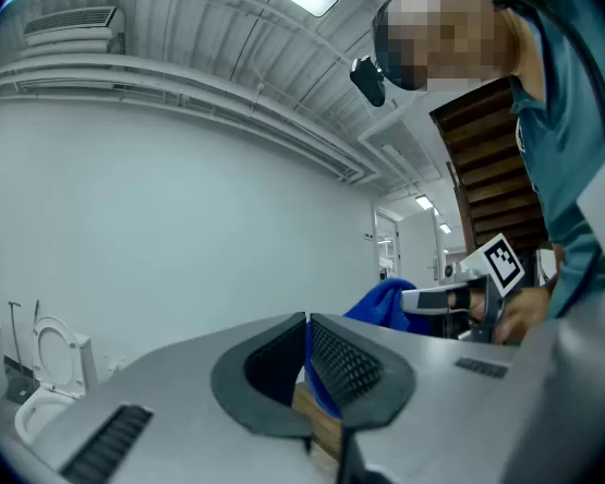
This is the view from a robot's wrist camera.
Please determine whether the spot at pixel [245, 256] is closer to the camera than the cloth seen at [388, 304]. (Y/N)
N
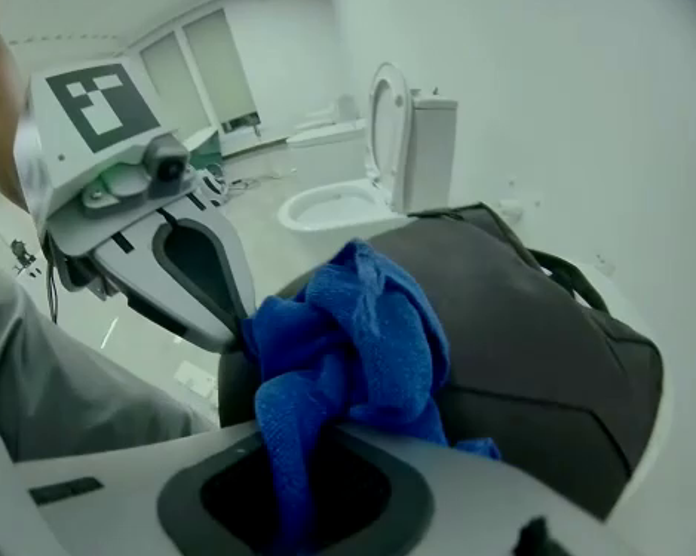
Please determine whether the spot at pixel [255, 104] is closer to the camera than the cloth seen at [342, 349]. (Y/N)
N
